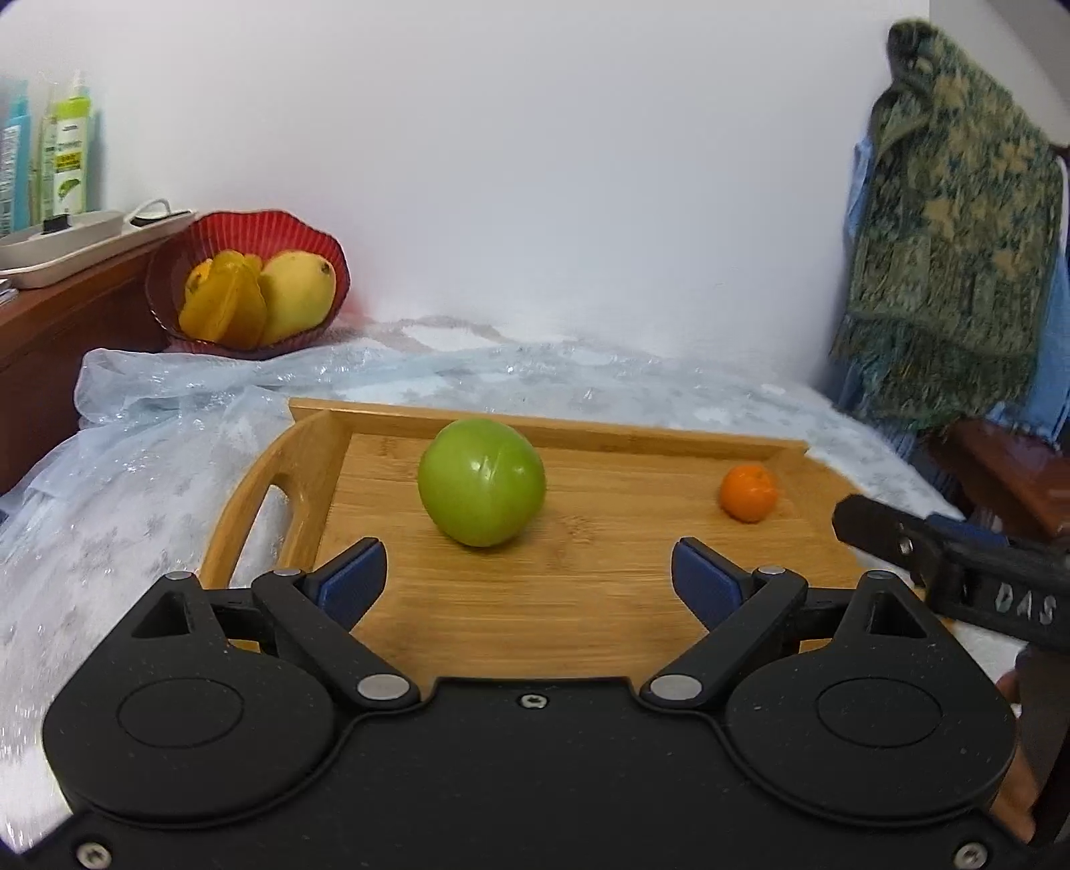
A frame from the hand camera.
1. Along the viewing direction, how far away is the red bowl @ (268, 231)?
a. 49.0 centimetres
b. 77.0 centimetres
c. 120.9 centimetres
a
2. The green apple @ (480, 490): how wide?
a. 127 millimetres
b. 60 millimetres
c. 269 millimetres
b
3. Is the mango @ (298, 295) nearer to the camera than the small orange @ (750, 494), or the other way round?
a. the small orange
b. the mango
a
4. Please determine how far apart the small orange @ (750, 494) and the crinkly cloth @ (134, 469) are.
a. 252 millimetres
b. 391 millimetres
b
